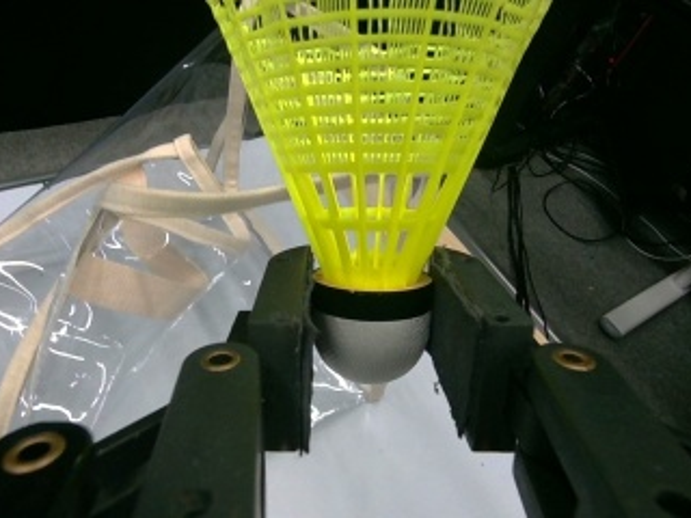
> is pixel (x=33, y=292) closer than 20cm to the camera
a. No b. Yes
a. No
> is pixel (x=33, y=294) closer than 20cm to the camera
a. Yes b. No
b. No
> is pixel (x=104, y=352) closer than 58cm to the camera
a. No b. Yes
b. Yes
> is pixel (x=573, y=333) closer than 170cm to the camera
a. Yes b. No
a. Yes
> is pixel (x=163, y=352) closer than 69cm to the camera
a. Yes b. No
a. Yes
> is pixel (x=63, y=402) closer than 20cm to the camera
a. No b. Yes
a. No
